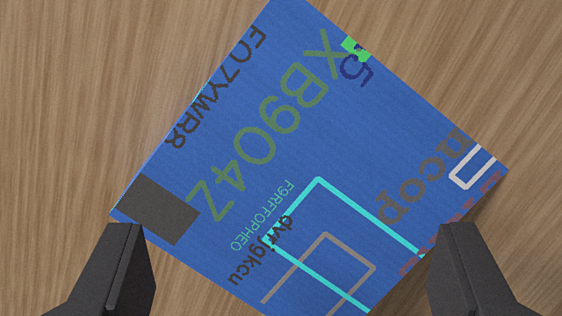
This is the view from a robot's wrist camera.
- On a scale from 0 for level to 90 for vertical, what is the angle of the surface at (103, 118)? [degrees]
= 0
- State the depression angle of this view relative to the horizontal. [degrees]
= 57
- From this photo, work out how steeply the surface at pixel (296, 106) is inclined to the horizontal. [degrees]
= 15
